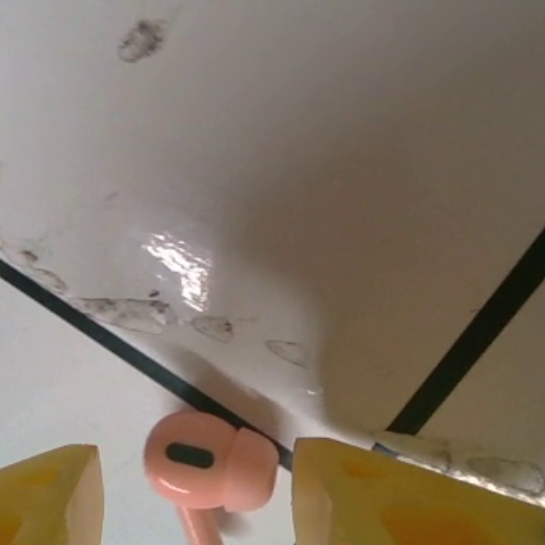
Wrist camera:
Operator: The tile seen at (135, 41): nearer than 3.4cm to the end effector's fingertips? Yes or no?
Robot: no
